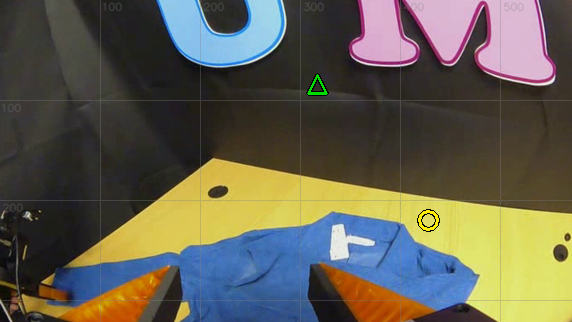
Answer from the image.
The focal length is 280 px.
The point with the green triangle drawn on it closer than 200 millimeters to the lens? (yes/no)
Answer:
No
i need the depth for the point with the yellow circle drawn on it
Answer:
Around 495 millimeters
